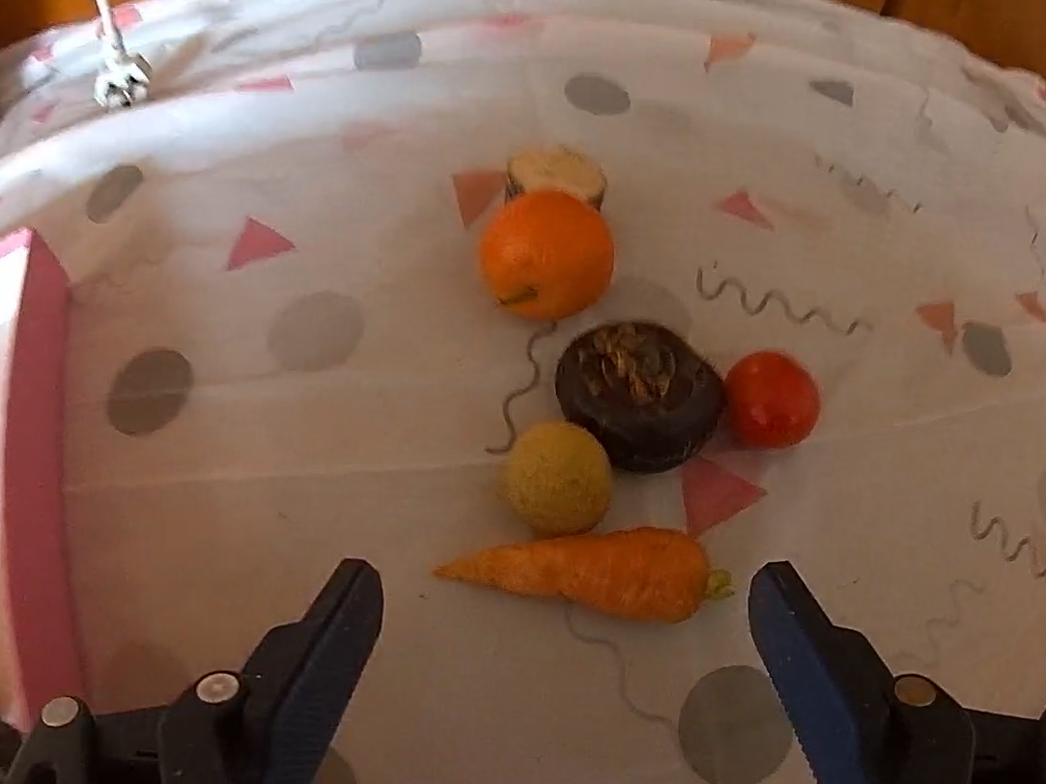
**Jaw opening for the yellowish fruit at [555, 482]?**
25 mm

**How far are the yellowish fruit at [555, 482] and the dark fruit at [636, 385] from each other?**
33 mm

